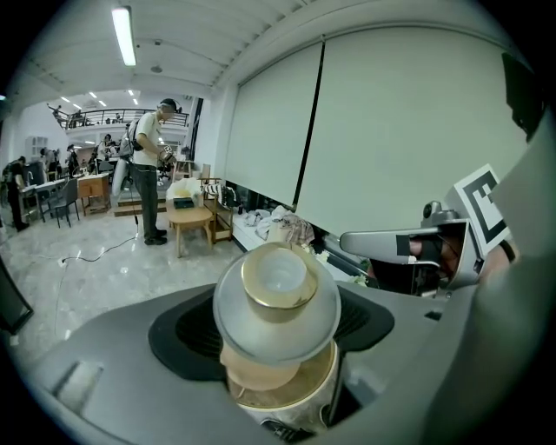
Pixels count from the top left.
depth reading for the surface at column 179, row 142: 571 centimetres
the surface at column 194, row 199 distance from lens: 163 centimetres
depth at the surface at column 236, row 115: 187 centimetres
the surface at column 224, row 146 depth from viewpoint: 212 centimetres
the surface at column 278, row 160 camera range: 128 centimetres
